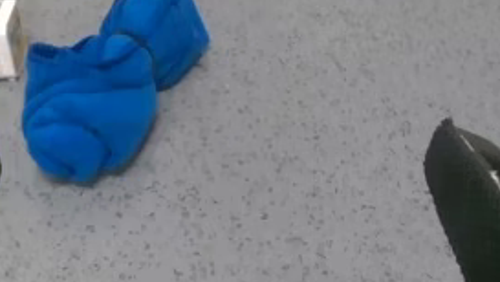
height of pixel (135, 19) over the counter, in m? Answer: 0.053
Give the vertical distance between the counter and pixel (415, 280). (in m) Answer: 0.000
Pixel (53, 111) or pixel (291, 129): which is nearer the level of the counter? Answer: pixel (291, 129)
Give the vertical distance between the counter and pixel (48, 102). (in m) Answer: 0.049
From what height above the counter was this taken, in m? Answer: 0.254
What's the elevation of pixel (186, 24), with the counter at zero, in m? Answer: 0.037
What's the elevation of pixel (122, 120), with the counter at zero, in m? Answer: 0.035
